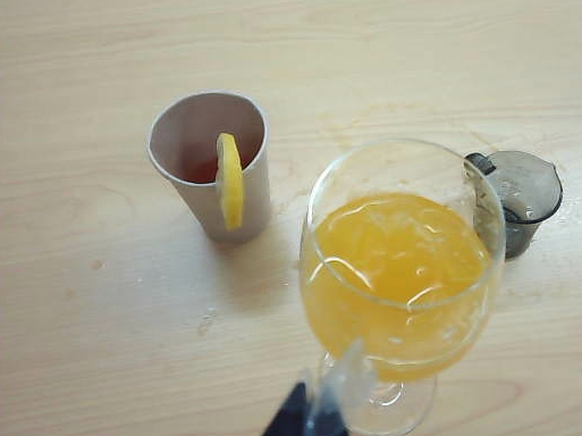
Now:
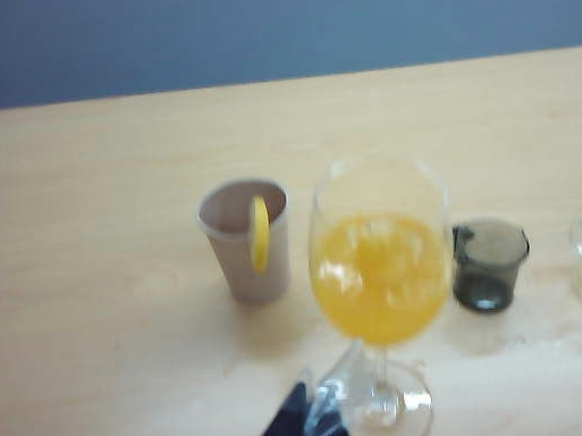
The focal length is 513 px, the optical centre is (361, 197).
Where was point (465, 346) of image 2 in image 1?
hidden
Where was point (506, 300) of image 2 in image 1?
[523, 243]
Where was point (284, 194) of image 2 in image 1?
[260, 117]
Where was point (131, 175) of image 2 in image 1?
[64, 54]
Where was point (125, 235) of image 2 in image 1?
[65, 142]
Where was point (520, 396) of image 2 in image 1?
[532, 363]
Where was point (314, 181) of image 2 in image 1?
[297, 71]
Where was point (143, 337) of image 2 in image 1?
[99, 283]
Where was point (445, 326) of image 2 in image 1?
hidden
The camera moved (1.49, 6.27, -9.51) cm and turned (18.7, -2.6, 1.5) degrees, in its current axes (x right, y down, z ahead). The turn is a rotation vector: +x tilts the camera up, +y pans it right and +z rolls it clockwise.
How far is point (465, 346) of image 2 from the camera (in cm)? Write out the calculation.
In image 1: hidden, so can't triangulate
Estimated depth ≈ 41.0 cm
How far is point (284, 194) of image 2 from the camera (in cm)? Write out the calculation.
In image 1: (260, 117)
Lens distortion: small
With the camera's turn undone = (260, 117) rotated by (-18.7, 2.6, -1.5) degrees = (284, 288)
Disparity in y = 288 − 194 = 94 px
Pixels from centre = 288 − 197 = 91 px
Depth = (focal length × move down − pixels from centre × move ahead) / disparity = (513 × 6.27 − 91 × (-9.51)) / 94 = (3216.51 − (-865.41)) / 94 = 4081.92 / 94 = 43.4 cm
